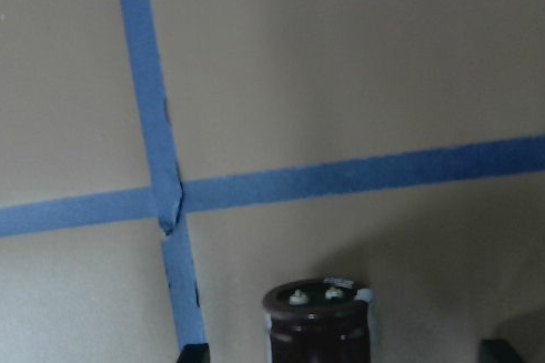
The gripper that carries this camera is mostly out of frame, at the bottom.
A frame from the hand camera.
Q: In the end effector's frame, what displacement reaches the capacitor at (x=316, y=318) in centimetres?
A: 0.9 centimeters to the left, 2.5 centimeters up and 2.9 centimeters back, gripper frame.
